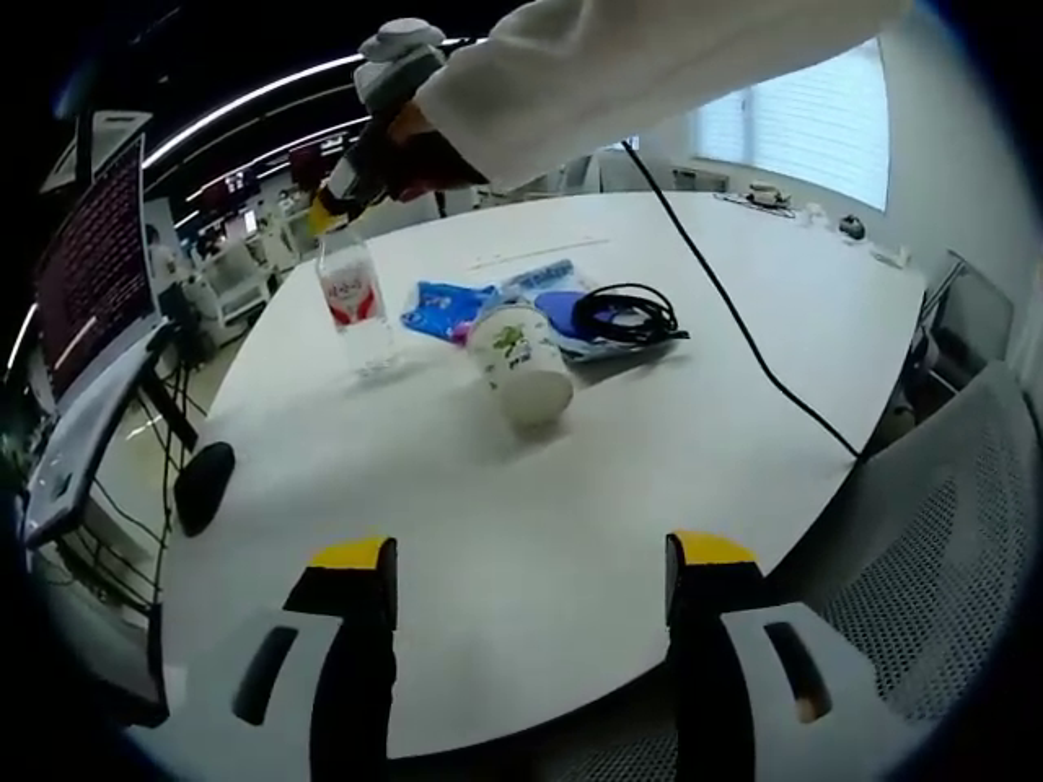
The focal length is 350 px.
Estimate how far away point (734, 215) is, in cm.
89.8
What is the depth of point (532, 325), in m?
0.266
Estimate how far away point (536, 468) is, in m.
0.230
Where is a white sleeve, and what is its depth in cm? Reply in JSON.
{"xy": [501, 106], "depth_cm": 13.7}
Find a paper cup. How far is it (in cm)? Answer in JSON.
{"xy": [512, 349], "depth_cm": 24.6}
